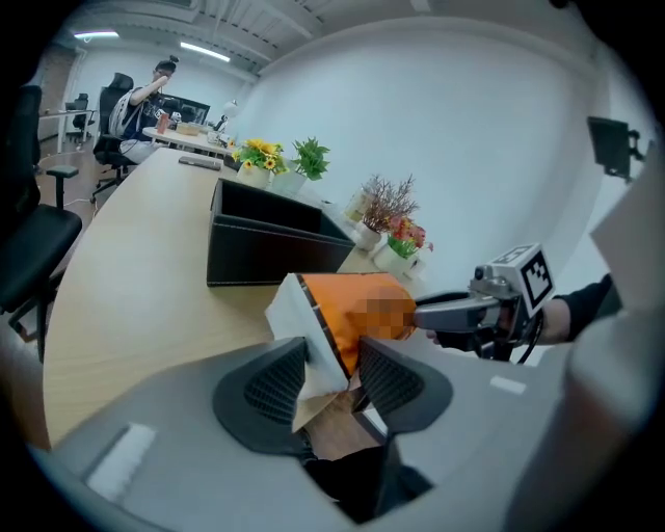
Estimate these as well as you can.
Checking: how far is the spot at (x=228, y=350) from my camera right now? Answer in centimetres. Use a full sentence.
The camera sees the spot at (x=228, y=350) at a depth of 12.4cm.
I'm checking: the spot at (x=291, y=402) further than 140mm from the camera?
no
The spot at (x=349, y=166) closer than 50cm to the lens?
no
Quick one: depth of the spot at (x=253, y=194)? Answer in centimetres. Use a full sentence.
The spot at (x=253, y=194) lies at roughly 22.7cm from the camera.
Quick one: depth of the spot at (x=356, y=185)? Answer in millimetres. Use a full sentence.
The depth of the spot at (x=356, y=185) is 992mm.
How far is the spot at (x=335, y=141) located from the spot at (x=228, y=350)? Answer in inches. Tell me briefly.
Straight-line distance, the spot at (x=335, y=141) to the spot at (x=228, y=350): 57.0in.
